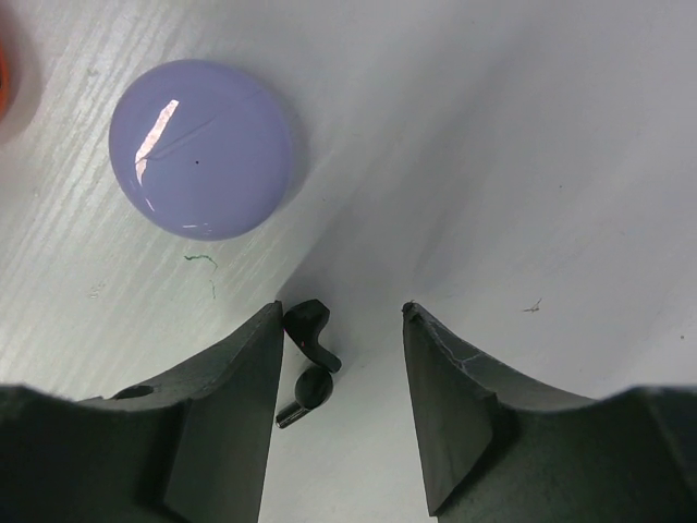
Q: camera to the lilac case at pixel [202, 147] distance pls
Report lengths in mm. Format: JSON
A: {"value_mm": 111}
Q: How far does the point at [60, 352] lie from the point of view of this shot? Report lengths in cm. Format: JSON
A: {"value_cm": 15.1}
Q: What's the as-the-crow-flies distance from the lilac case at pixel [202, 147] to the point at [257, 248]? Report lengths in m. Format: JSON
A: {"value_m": 0.042}
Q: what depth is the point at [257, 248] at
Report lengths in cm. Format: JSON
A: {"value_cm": 14.4}
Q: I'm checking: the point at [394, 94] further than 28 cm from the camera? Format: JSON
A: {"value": false}
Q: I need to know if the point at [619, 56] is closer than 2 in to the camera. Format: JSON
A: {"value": false}
